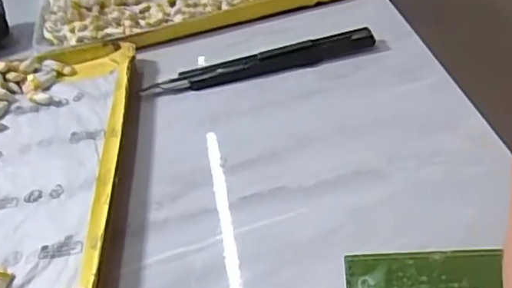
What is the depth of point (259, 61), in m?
0.319
